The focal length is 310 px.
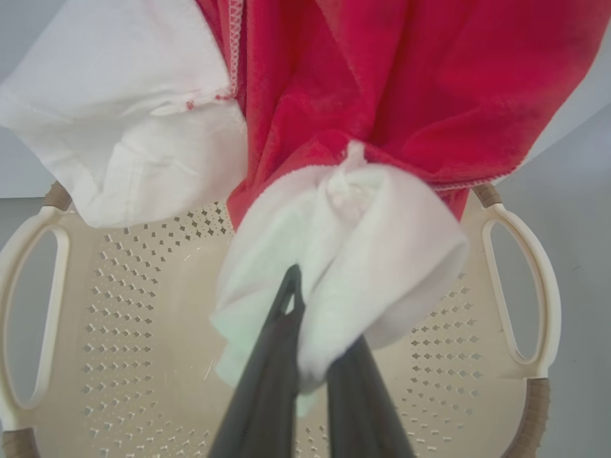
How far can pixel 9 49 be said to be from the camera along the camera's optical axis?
16.5cm

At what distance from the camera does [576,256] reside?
0.412 meters

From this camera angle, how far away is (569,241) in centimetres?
41.9

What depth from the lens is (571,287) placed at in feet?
1.291

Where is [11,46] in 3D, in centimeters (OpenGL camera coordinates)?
(-15.8, 9.9, -16.4)

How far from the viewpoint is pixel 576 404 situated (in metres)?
0.337

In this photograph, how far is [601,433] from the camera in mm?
334

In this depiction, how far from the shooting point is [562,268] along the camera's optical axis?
15.75 inches

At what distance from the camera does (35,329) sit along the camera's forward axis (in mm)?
246

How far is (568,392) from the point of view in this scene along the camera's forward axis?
34.1 centimetres
